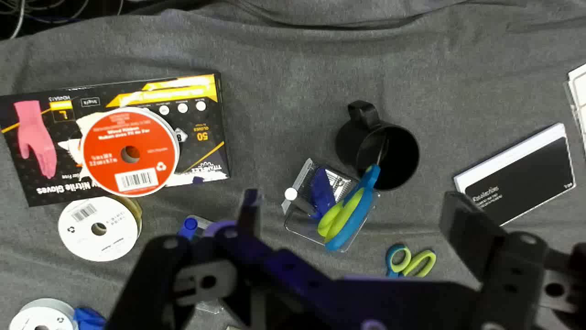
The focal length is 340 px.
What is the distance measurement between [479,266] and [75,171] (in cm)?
42.2

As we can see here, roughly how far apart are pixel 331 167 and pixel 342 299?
39.5 centimetres

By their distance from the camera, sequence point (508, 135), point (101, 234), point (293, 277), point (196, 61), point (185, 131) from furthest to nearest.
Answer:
point (508, 135) → point (101, 234) → point (196, 61) → point (185, 131) → point (293, 277)

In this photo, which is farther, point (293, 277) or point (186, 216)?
point (186, 216)

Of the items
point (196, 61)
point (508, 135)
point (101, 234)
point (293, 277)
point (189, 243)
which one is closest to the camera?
point (293, 277)

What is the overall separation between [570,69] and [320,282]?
24.83 inches

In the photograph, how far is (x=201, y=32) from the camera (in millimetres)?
427

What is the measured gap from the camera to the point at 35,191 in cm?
39.5

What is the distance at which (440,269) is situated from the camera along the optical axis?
0.594 meters

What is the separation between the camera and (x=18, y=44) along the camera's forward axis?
39.9 cm

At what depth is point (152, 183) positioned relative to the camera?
386mm

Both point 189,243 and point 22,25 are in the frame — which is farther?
point 22,25

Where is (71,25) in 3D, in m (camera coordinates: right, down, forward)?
(-0.266, -0.169, 0.403)

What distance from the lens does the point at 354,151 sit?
0.424 m

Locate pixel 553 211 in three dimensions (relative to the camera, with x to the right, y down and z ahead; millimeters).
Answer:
(454, 78, 588)

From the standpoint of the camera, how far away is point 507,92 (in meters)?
0.516

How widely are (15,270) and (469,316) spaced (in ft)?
1.972

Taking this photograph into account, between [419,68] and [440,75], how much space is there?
0.116 feet

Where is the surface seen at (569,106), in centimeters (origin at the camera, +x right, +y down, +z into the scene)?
(44.1, -9.6, 53.8)

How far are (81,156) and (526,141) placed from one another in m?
0.637

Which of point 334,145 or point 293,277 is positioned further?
point 334,145

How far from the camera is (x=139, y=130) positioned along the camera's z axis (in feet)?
1.208

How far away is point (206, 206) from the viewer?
498 mm
